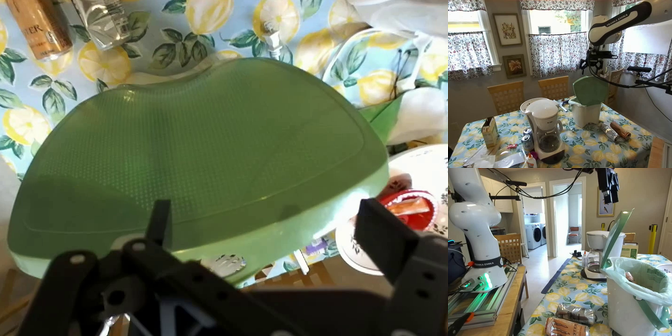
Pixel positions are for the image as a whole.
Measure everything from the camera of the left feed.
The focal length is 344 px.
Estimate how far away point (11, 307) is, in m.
1.451
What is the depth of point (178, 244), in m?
0.201
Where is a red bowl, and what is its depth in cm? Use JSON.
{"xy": [419, 222], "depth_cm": 72.6}
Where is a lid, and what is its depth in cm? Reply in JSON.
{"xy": [199, 149], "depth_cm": 24.3}
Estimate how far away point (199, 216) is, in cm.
20.9
